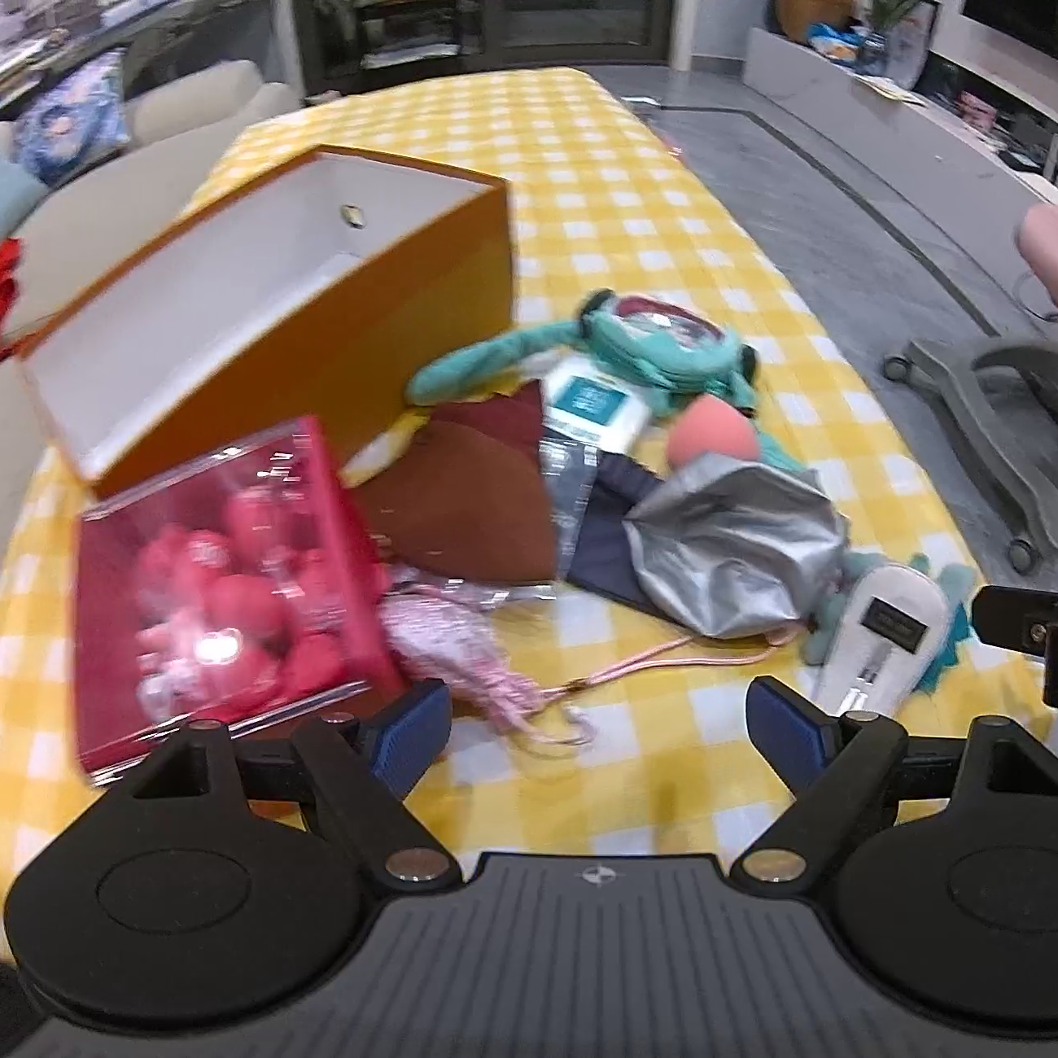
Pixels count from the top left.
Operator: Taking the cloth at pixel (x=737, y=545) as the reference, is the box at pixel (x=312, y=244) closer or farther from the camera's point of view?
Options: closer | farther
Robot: farther
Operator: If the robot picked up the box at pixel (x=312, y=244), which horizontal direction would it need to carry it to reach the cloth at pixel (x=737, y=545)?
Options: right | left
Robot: right
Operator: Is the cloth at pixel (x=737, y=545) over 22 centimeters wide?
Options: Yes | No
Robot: No
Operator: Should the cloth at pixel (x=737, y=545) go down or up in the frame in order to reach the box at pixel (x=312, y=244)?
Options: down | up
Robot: up
